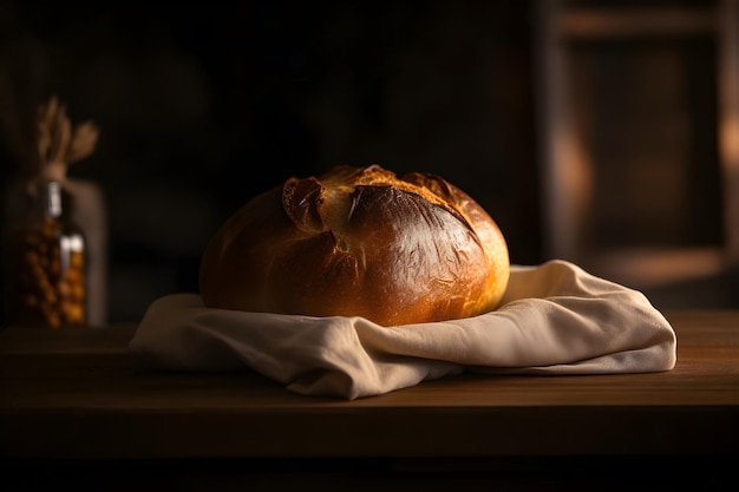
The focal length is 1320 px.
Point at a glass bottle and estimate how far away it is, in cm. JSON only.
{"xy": [47, 263], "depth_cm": 139.0}
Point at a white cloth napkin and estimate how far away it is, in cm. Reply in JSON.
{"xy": [417, 354], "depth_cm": 91.5}
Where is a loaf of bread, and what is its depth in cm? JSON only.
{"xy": [358, 250], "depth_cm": 95.2}
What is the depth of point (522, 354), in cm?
94.0
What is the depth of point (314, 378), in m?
0.905
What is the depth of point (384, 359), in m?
0.919
